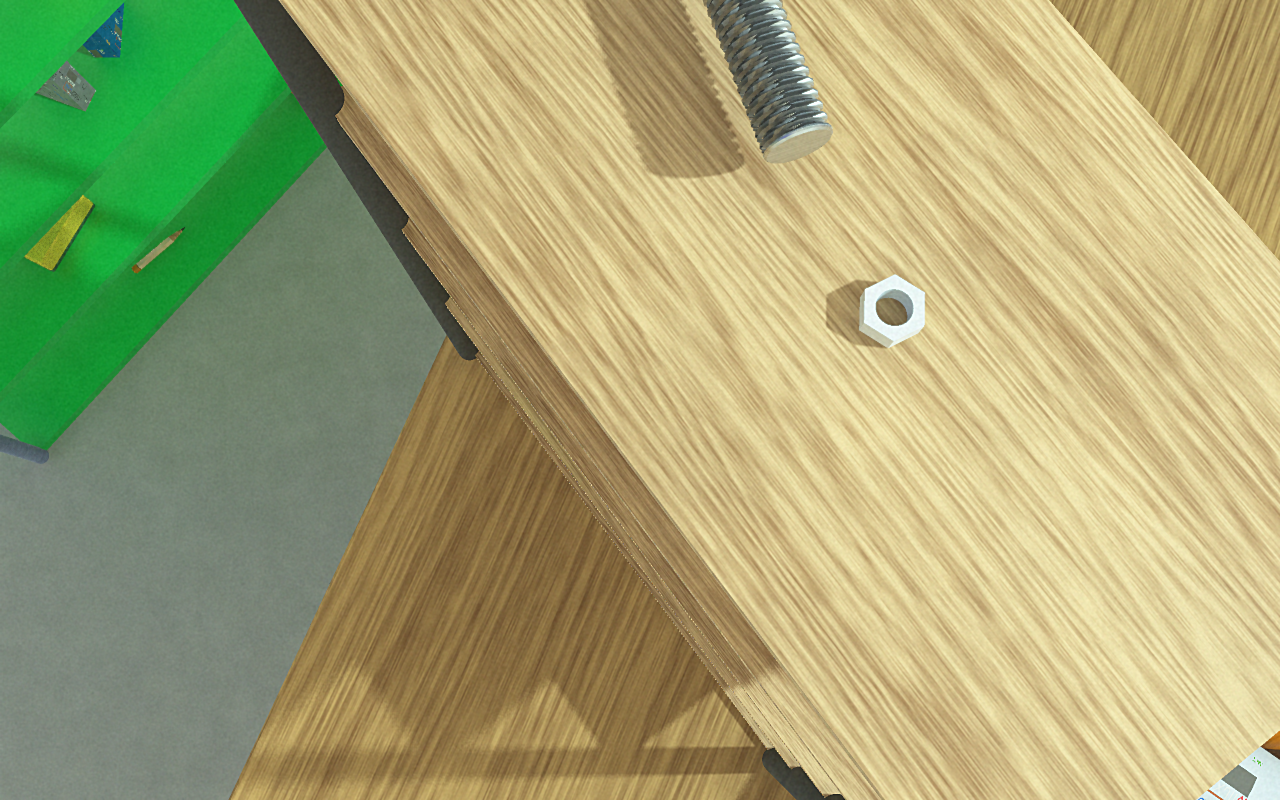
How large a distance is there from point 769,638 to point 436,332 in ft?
4.89

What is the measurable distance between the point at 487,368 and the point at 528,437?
2.31 inches

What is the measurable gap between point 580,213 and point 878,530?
4.70 inches

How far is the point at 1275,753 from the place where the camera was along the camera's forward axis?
2.881ft

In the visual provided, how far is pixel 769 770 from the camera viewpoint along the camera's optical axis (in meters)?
0.83

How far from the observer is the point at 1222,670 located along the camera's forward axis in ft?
1.08

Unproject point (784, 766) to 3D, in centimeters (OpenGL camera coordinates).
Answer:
(8.7, -22.0, -76.2)

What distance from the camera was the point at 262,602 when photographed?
1708 mm

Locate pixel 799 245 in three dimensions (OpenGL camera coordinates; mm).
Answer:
(44, 43, -352)

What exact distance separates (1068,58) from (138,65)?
1.31 metres

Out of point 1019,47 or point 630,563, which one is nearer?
point 1019,47

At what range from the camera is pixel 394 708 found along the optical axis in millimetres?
890

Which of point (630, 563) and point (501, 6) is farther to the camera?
point (630, 563)

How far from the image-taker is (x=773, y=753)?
2.764ft

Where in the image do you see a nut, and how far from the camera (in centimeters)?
[898, 293], 34.3 centimeters

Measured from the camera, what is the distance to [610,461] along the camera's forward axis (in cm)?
48.4

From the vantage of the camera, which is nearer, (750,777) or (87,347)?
(750,777)

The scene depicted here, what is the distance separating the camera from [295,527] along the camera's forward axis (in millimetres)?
1727
